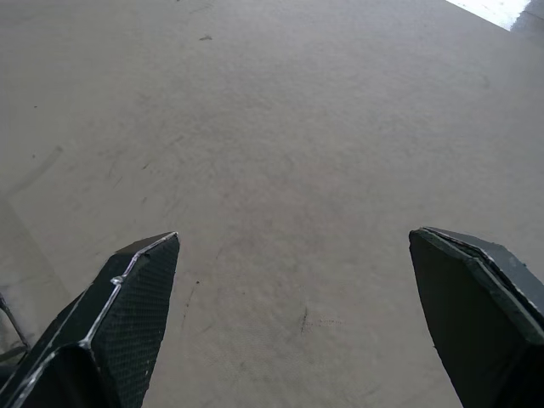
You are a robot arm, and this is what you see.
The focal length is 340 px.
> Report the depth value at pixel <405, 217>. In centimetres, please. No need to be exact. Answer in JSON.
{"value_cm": 16}
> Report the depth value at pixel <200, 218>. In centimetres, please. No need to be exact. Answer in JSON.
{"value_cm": 17}
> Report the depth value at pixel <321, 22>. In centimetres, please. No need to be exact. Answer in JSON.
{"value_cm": 25}
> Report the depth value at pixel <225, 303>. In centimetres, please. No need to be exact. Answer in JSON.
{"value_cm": 14}
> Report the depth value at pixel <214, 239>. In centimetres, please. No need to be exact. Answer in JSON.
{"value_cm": 16}
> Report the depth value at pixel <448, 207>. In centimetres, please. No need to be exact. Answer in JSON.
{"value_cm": 17}
